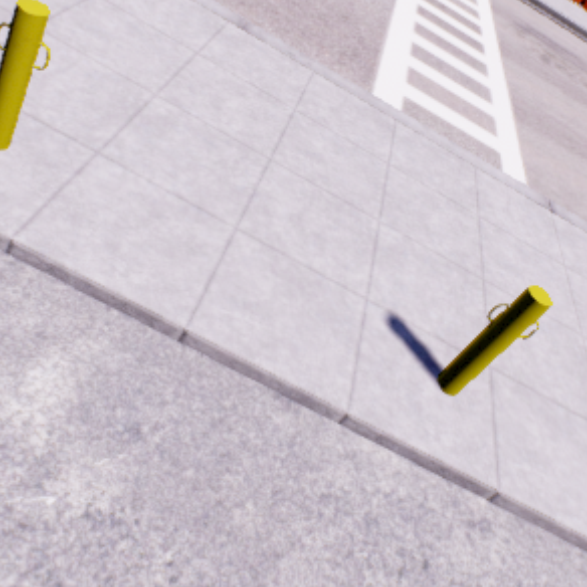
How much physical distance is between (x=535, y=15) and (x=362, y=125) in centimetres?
1602

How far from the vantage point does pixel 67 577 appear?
348 cm

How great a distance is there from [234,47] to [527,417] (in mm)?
5320

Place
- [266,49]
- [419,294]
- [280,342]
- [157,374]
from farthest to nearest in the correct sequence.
[266,49] > [419,294] > [280,342] > [157,374]

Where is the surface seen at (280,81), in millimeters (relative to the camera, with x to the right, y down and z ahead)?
(-160, -2645, 7645)

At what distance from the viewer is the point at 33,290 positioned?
4377 millimetres

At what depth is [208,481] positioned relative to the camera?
4138 mm

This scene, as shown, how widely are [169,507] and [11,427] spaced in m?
0.99

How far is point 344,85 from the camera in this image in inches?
331

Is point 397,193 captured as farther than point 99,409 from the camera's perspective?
Yes

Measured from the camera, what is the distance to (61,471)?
3.77 m

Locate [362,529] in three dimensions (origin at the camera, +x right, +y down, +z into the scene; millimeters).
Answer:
(458, 1471, 4439)

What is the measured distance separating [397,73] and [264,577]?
8.63 meters

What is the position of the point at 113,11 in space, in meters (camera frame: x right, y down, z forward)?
(-2.02, -3.18, 6.86)

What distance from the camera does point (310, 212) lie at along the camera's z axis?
243 inches

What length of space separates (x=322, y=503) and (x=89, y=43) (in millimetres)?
4810

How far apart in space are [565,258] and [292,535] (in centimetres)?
562

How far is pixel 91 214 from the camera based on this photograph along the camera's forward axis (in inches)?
190

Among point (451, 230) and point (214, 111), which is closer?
point (214, 111)

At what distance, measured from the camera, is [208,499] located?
13.4 ft

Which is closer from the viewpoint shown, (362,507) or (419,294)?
(362,507)

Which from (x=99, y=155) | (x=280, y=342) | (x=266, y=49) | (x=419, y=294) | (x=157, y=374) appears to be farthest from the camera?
(x=266, y=49)

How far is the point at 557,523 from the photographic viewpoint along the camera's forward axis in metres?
5.11
